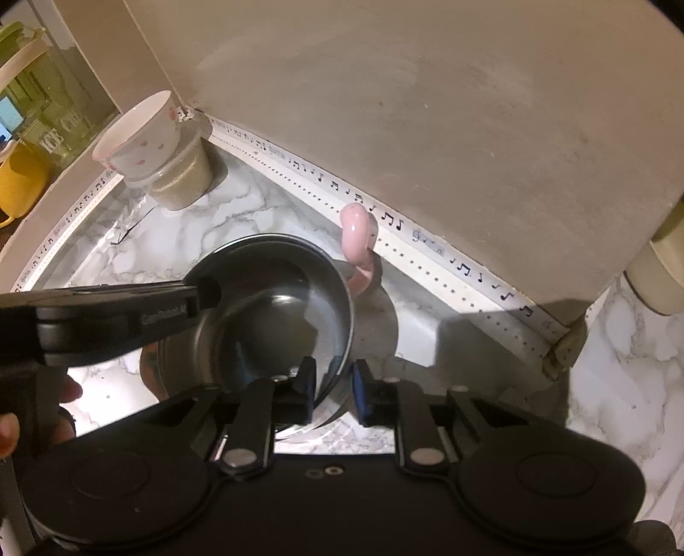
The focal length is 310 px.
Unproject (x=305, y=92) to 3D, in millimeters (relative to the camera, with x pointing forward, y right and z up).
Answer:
(149, -16, 107)

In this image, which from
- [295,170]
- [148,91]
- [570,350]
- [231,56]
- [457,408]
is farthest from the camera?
[148,91]

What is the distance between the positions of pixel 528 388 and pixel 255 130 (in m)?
0.287

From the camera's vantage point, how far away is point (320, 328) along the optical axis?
0.598ft

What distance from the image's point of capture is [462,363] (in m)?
0.197

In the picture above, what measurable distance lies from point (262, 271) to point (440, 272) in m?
0.104

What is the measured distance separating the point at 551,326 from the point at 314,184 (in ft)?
0.598

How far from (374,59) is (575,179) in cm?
8.4

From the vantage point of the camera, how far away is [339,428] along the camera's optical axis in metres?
0.198

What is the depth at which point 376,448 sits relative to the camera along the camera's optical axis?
187mm

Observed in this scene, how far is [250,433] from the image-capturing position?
65 mm

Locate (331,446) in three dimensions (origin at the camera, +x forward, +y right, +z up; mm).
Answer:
(193, -3, -104)

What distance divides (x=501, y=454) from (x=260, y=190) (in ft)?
1.042

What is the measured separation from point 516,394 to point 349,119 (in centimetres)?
19.3

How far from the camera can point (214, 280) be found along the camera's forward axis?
7.23 inches

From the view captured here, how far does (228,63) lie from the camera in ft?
0.586

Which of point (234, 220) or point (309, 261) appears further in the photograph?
point (234, 220)

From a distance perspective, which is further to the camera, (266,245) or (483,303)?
(266,245)

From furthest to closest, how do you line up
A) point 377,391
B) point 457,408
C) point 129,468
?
point 377,391
point 457,408
point 129,468

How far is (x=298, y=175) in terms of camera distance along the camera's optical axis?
0.236 meters

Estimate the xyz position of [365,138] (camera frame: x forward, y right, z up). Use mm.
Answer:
(147, 15, 75)

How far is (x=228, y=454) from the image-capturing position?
0.056m

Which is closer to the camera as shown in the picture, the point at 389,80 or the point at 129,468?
the point at 129,468
